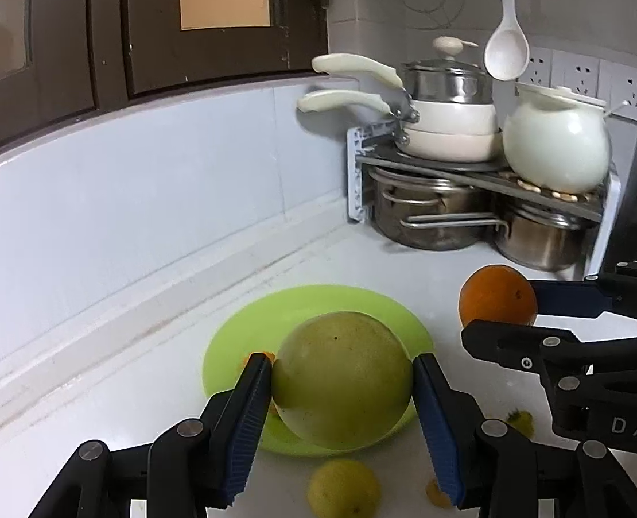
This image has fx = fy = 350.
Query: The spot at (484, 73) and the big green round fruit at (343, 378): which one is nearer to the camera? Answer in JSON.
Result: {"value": "big green round fruit at (343, 378)"}
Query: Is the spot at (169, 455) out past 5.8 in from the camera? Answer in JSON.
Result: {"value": false}
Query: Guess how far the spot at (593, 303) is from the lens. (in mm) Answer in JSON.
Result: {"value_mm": 134}
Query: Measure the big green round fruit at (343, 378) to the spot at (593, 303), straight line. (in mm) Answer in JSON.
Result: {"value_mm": 133}
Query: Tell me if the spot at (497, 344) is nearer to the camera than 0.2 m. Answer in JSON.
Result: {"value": true}
